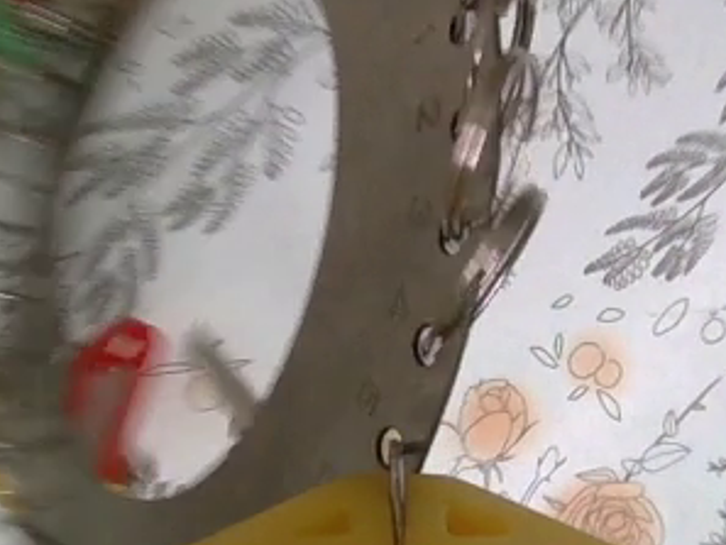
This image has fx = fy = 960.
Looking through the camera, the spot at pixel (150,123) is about 8.3 in away.
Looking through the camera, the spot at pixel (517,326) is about 8.8 in away.
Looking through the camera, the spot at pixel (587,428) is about 8.9 in away.
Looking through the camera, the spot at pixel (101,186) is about 8.3 in away.
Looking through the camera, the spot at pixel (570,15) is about 8.6 in away.
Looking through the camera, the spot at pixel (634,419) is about 9.0 in away.
